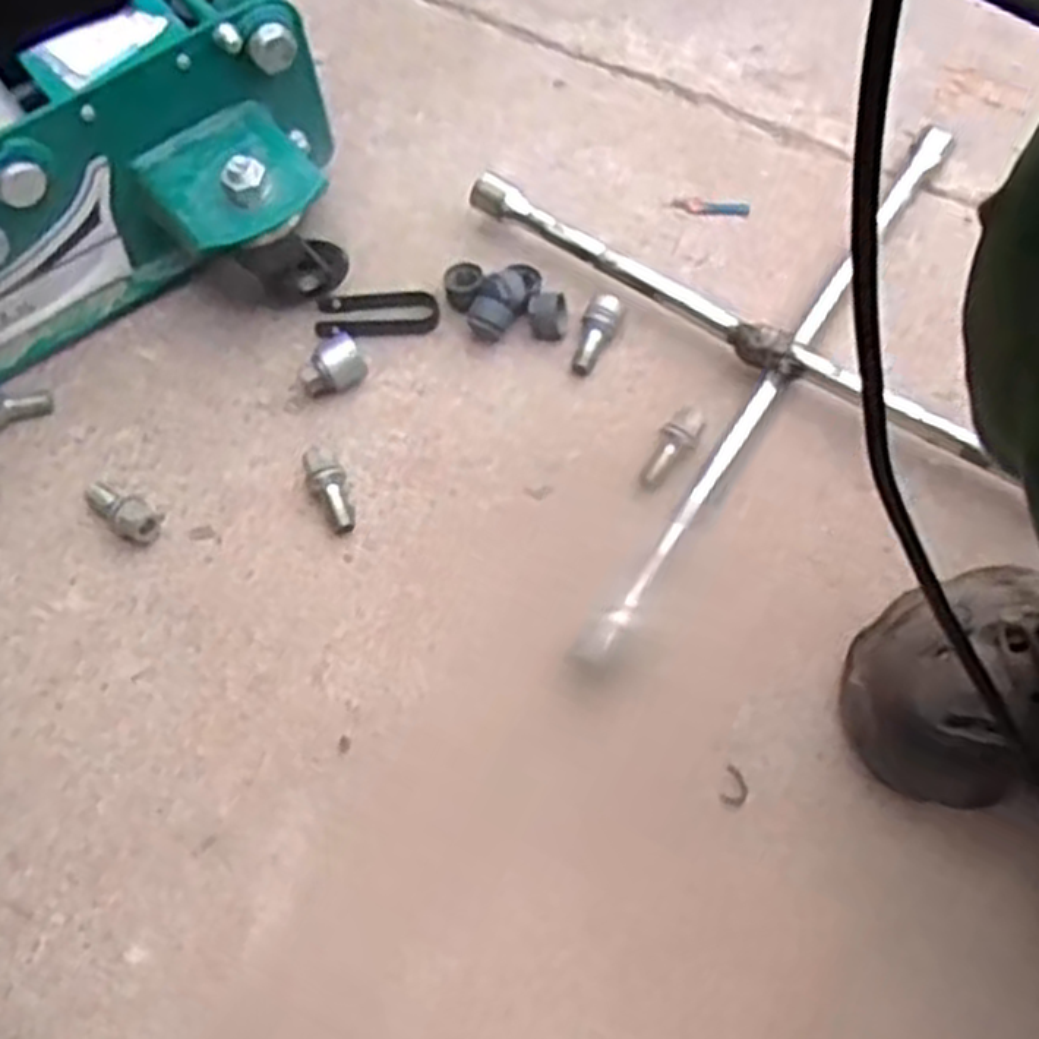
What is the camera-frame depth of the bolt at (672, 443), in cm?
63.2
